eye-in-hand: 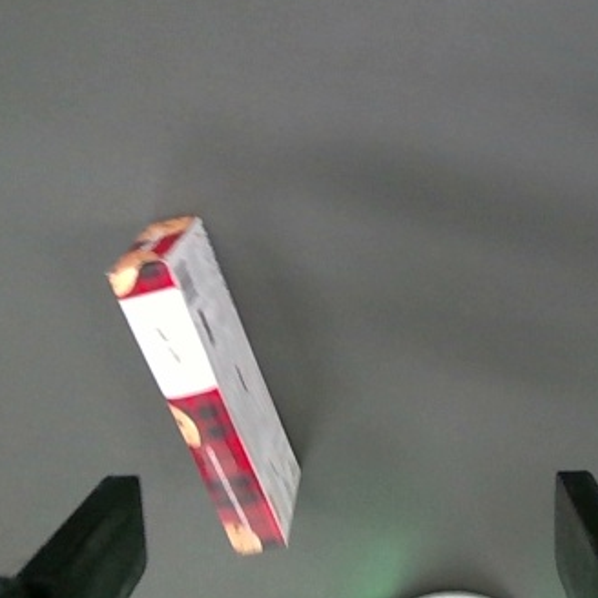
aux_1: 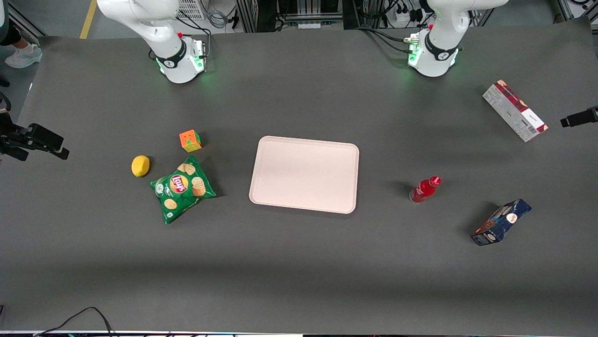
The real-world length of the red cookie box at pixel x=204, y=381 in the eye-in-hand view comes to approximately 253 millimetres.
